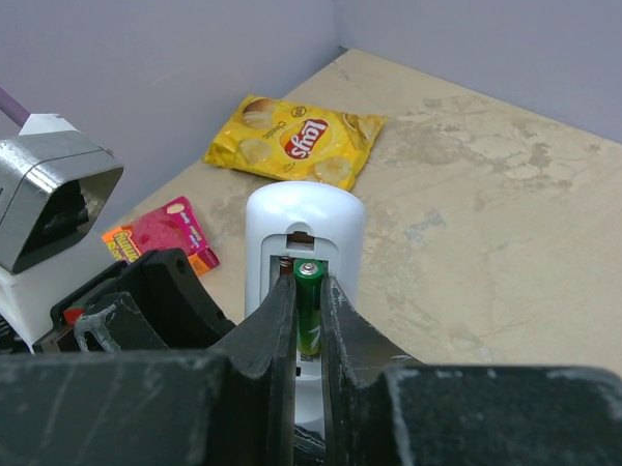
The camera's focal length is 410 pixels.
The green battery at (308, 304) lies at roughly 6 inches from the camera.
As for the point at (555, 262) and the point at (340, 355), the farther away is the point at (555, 262).
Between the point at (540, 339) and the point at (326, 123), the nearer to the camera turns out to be the point at (540, 339).
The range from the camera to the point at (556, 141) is 22 inches.
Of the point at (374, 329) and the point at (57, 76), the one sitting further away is the point at (57, 76).
